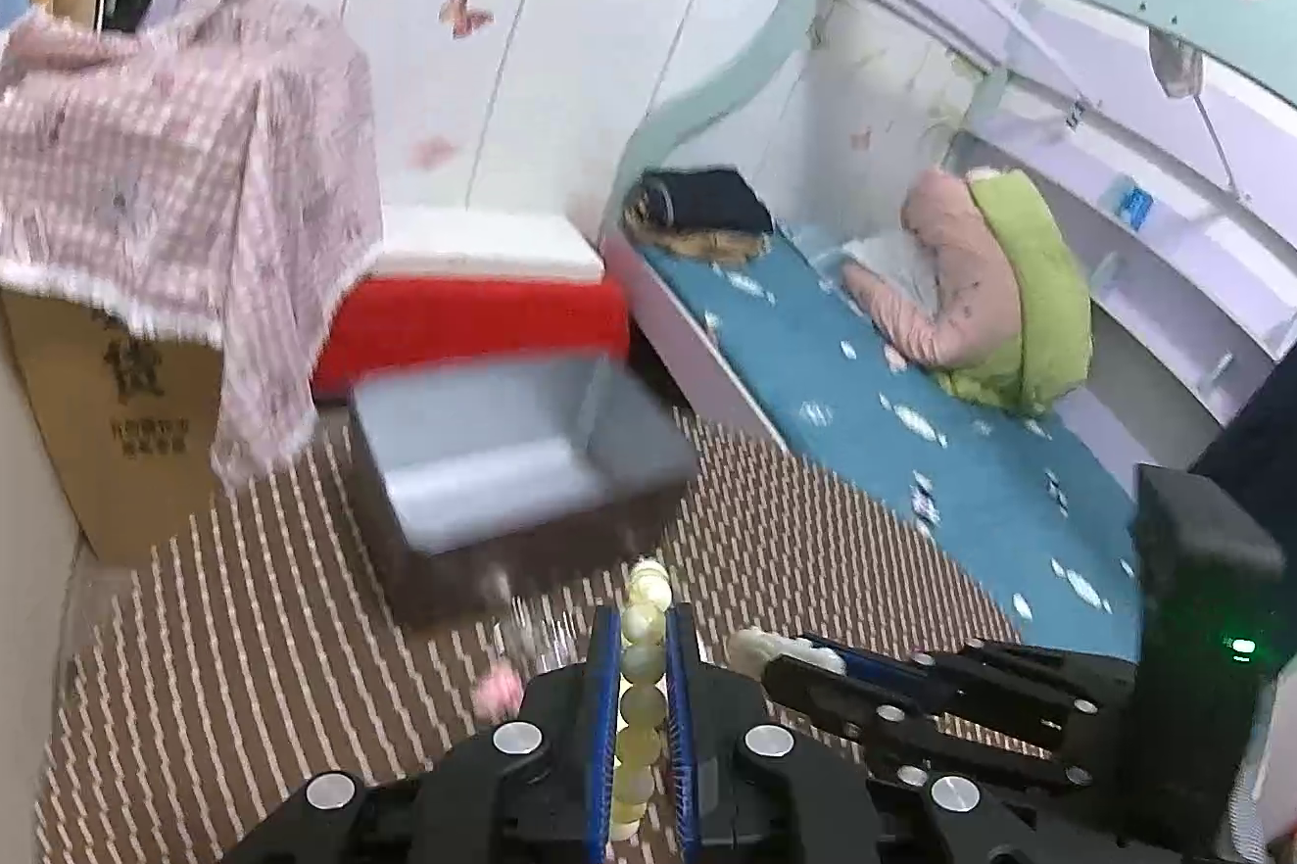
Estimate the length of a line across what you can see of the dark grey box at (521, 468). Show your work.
Physical size ≈ 11.3 cm
Edges: (496, 359), (549, 588)
Size in pixels = sqrt((549 - 496)^2 + (588 - 359)^2) = 235 px
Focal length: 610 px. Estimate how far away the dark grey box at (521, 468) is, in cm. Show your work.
Distance from the camera = focal length * physical size / size in pixels = 610 * 11.3 / 235 = 29.3 cm
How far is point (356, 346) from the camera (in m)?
1.145
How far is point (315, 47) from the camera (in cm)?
68.8
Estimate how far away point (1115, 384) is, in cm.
137.7
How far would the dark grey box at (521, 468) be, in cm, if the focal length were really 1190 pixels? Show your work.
Distance from the camera = focal length * physical size / size in pixels = 1190 * 11.3 / 235 = 57.2 cm
